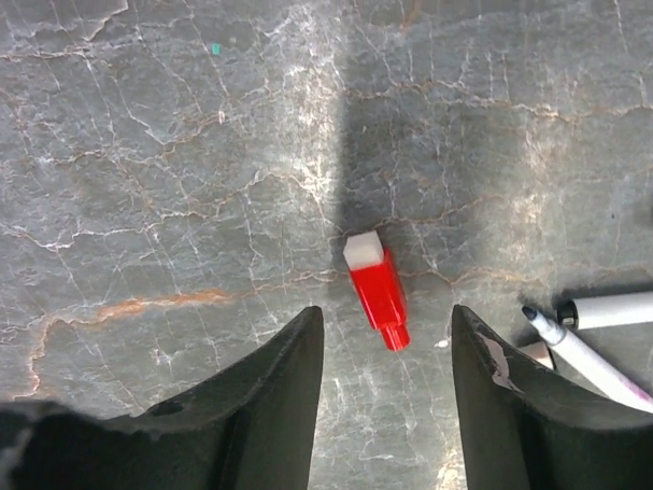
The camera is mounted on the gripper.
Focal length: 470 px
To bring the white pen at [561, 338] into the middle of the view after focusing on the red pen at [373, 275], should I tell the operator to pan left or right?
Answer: right
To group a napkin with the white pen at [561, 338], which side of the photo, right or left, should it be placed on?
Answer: right
